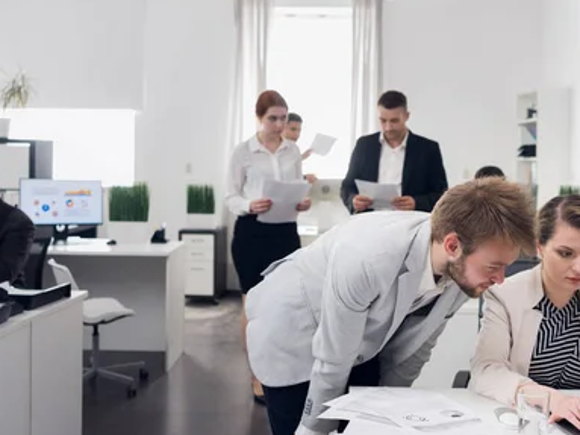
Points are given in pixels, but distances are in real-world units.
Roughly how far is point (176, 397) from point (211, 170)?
13.0 feet

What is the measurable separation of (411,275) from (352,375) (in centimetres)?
50

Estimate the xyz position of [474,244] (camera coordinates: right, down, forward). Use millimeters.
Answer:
(400, 59, 1660)

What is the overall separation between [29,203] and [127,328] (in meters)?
1.11

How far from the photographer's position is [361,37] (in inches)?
312

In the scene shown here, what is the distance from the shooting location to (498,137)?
25.9 ft

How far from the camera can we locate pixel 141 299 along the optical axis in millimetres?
5474

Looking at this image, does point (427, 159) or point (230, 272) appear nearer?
point (427, 159)

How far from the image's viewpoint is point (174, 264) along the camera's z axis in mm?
5407

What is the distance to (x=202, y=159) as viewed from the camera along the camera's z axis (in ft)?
27.0

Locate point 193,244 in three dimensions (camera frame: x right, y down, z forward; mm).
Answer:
(-945, 265, 7639)

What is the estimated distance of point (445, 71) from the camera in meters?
7.95

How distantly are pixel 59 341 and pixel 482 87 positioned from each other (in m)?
5.93

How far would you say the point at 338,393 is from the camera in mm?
1875

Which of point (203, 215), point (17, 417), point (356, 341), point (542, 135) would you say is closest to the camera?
point (356, 341)

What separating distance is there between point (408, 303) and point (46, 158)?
6.32 m

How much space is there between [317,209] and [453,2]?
259 cm

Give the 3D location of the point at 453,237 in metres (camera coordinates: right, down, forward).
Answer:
(0.36, 0.04, 1.69)

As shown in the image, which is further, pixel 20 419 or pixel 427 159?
pixel 427 159

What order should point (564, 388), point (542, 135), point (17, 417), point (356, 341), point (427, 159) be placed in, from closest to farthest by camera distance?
point (356, 341) < point (564, 388) < point (17, 417) < point (427, 159) < point (542, 135)

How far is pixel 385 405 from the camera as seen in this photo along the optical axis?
1844 millimetres

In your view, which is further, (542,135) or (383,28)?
(383,28)

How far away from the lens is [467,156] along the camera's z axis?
795cm
